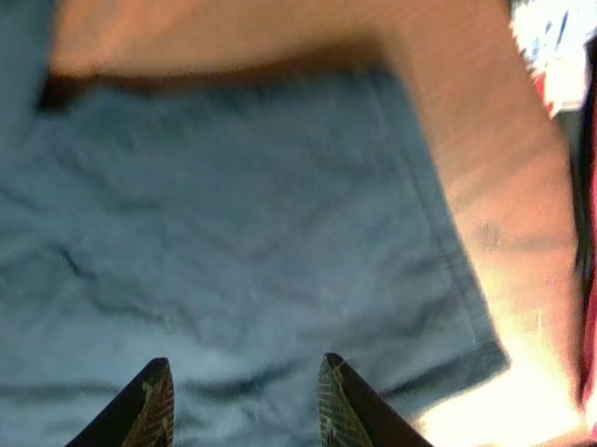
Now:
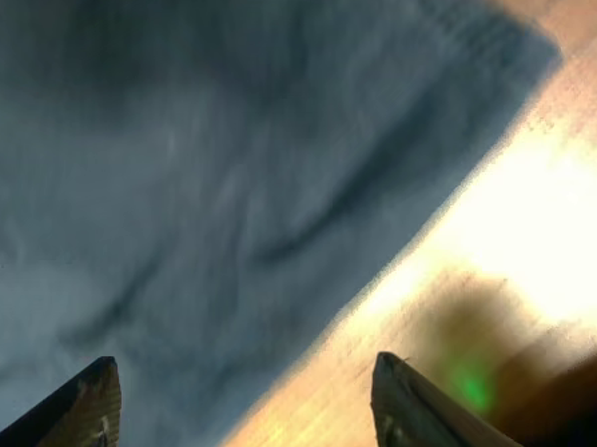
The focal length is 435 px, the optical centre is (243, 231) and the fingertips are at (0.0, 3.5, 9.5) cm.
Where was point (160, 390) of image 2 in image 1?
[262, 439]
